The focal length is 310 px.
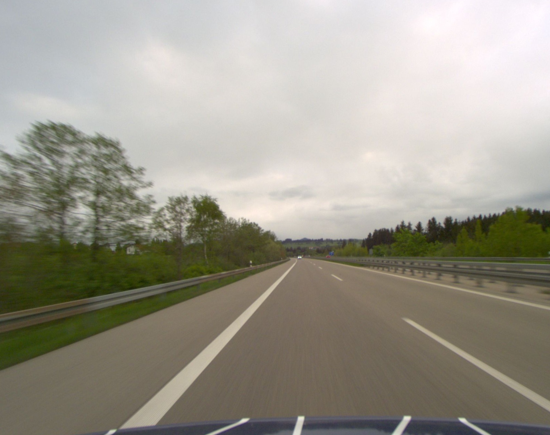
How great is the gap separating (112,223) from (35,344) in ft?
51.8

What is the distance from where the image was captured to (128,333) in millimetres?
7408

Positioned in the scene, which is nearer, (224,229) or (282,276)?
(282,276)

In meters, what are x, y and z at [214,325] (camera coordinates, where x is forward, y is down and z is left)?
(7.73, 2.72, 1.49)

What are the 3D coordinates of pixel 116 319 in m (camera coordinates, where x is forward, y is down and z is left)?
(9.20, 2.98, 4.55)

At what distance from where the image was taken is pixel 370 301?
10117mm

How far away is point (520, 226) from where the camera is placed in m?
36.5

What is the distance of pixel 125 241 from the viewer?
1954 centimetres

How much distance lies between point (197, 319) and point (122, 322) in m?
1.97

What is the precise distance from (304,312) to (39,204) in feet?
57.2

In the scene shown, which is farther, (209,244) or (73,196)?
(209,244)

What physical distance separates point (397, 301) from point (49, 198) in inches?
661

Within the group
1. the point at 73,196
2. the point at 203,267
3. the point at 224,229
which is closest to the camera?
the point at 73,196

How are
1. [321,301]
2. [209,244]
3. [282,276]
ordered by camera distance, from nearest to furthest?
[321,301]
[282,276]
[209,244]

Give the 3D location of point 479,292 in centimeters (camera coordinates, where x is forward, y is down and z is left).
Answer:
(1082, 277, -760)

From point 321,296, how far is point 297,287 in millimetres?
4025

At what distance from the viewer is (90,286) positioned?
54.5 feet

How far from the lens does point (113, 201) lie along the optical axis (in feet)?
64.5

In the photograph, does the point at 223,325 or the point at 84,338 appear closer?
the point at 84,338

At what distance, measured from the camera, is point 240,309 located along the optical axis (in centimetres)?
1020

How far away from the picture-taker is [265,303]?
11.2 m

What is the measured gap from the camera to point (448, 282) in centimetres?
1491

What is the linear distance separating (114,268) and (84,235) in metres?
3.72
